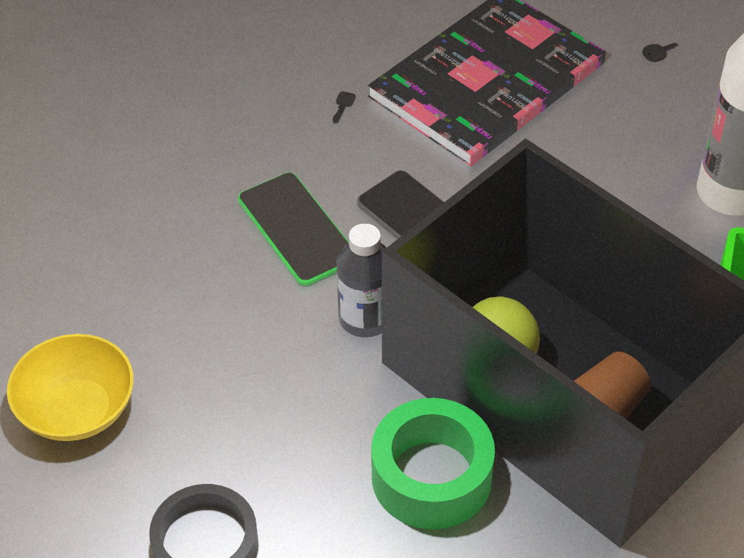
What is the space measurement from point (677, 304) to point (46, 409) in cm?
61.2

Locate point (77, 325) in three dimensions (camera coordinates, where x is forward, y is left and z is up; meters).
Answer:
(1.582, 0.298, -0.047)

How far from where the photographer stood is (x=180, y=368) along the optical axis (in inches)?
60.90

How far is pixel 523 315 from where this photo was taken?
4.896 ft

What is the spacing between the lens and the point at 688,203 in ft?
5.525

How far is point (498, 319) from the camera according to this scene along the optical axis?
1484 millimetres

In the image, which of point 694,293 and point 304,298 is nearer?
point 694,293

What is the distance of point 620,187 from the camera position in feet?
5.575

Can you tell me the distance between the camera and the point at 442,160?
1726 millimetres

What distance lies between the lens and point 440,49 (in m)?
1.814

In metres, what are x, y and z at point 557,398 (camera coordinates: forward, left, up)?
(1.344, -0.160, -0.103)

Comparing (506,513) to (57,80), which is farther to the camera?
(57,80)

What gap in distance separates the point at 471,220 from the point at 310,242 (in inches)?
8.38

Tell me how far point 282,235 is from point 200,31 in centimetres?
34.8

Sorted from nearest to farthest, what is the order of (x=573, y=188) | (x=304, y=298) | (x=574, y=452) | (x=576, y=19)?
(x=574, y=452)
(x=573, y=188)
(x=304, y=298)
(x=576, y=19)

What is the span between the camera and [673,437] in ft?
4.402

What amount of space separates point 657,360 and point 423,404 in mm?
254
